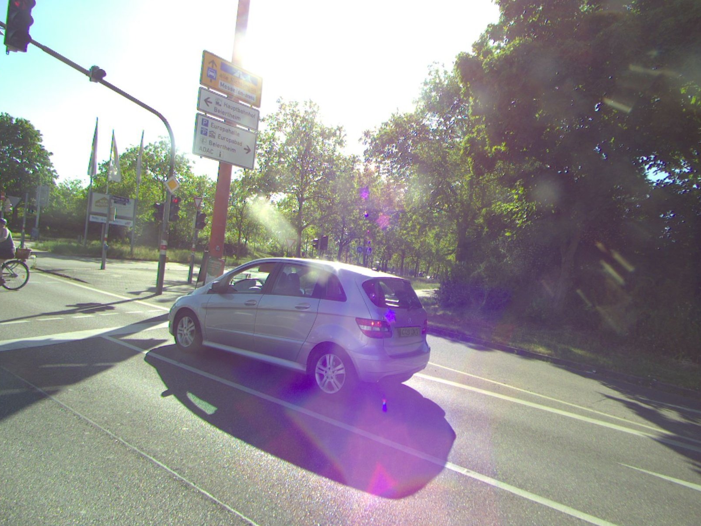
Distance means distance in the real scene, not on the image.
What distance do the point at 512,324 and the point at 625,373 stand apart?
490 centimetres

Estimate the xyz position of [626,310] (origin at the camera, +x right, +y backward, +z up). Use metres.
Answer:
(8.05, -12.22, -1.32)

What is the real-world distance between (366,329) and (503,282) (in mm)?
11514

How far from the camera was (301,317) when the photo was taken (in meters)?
5.38

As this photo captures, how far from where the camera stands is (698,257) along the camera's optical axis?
14.1m

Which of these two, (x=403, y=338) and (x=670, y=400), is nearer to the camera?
(x=403, y=338)

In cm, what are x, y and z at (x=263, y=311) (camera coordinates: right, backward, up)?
(-114, -576, -62)

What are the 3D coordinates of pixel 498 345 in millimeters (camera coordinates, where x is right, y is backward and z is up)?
(4035, -11520, -2142)

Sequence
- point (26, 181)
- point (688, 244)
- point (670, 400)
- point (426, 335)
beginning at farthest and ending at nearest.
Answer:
1. point (26, 181)
2. point (688, 244)
3. point (670, 400)
4. point (426, 335)

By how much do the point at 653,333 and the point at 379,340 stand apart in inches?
400

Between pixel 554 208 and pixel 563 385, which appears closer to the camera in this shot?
pixel 563 385

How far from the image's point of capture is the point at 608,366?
9654mm

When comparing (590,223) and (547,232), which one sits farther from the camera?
(547,232)

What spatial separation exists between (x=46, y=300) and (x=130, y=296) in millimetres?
2884

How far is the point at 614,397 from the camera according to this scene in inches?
288

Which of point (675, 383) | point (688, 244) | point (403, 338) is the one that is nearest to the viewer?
point (403, 338)

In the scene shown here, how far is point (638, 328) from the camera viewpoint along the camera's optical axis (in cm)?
1157

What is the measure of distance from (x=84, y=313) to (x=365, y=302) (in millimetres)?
6996

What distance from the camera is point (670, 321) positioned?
11.2 m

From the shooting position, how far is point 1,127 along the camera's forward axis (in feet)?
181

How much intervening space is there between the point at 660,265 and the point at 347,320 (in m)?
13.2

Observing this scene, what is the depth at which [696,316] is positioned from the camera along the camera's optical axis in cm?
1076

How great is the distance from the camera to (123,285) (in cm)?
1570
